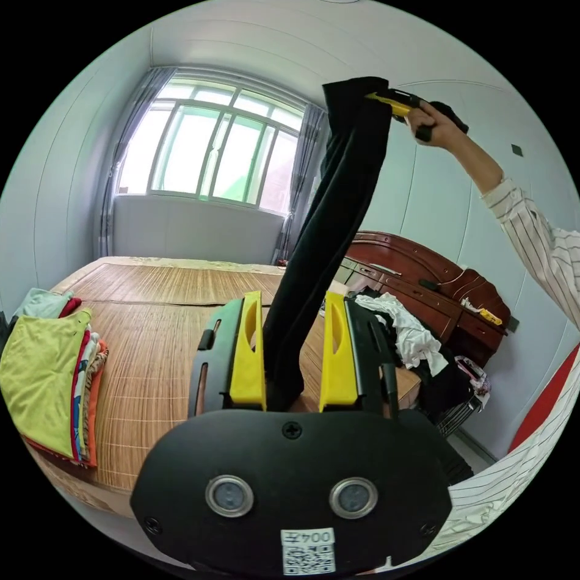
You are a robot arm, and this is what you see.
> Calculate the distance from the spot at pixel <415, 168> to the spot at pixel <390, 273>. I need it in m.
About 1.62 m
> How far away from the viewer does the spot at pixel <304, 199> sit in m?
About 3.77 m
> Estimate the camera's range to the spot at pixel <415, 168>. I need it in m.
About 1.63 m
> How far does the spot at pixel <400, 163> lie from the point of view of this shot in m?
About 1.81 m
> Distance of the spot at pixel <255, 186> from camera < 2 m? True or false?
False
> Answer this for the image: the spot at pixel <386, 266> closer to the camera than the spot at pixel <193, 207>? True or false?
True
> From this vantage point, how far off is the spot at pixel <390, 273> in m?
About 1.75 m
